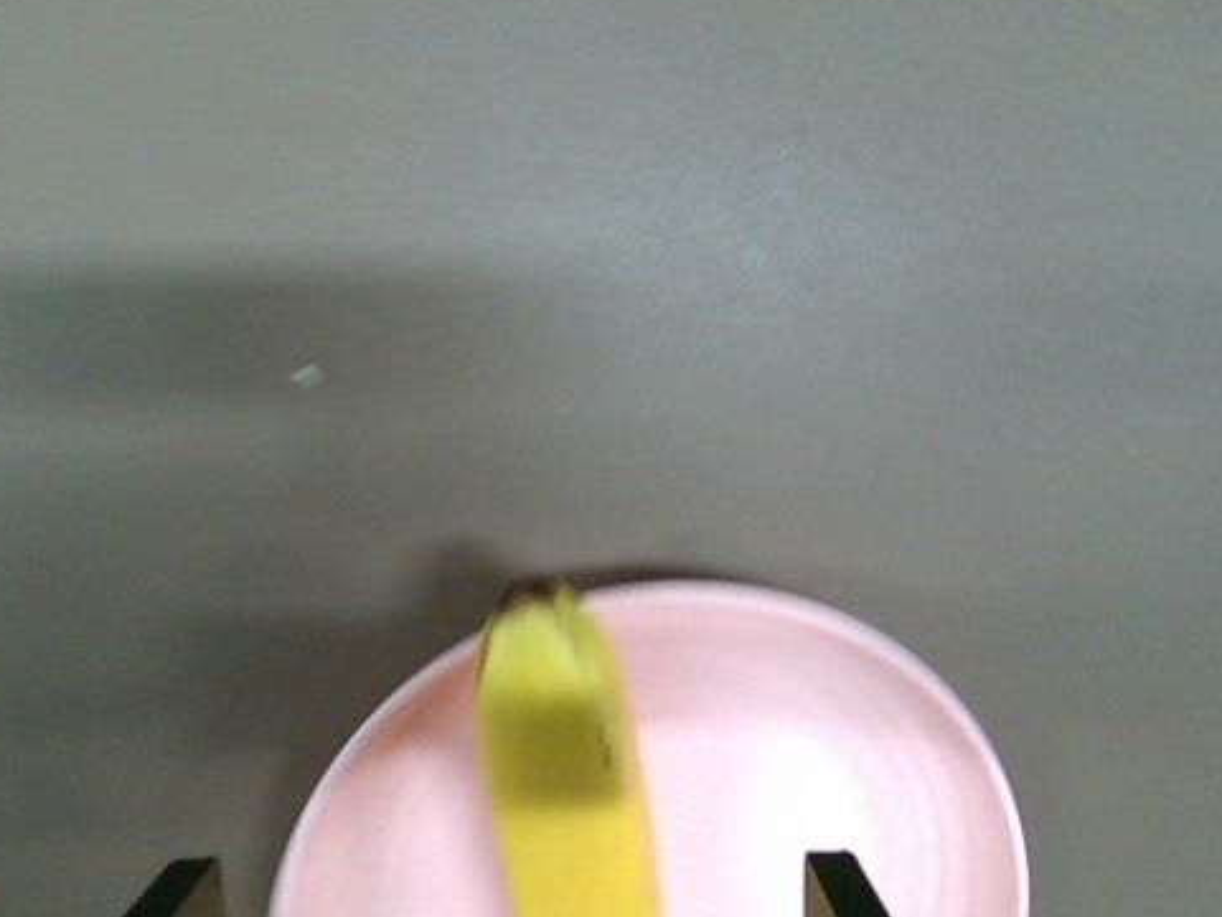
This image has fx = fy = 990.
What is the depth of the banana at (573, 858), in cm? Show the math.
True size ≈ 3.9 cm
Edges: (503, 872), (653, 844)
Size in pixels = √((653 − 503)² + (872 − 844)²) = 153 px
Depth = focal length × true size ÷ size in pixels = 990 × 3.9 ÷ 153 = 25.2 cm
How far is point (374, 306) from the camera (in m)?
0.24
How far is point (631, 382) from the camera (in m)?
0.25
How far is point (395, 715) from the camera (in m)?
0.24
